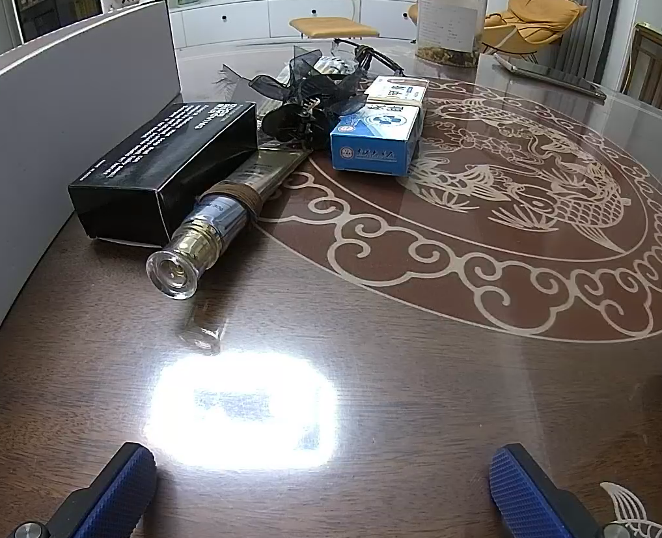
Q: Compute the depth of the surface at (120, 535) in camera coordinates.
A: about 2.8 inches
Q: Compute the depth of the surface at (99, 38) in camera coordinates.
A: about 7.7 inches
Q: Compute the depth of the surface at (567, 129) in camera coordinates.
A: about 12.3 inches
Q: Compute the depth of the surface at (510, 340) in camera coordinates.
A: about 5.5 inches
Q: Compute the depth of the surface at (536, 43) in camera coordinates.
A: about 64.3 inches
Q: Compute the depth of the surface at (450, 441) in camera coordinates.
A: about 4.4 inches
